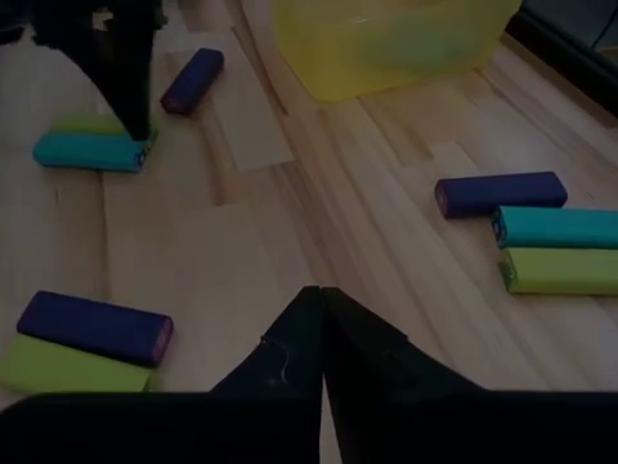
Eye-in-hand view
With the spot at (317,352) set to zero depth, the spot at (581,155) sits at 24.2 cm.
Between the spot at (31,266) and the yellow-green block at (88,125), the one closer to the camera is the spot at (31,266).
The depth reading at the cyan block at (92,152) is 27.9 cm.
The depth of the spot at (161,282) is 23.5 cm.
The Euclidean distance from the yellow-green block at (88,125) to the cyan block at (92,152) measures 3.0 cm.
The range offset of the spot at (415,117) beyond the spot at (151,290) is 10.1 cm.
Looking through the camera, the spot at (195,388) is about 20.0 cm away.
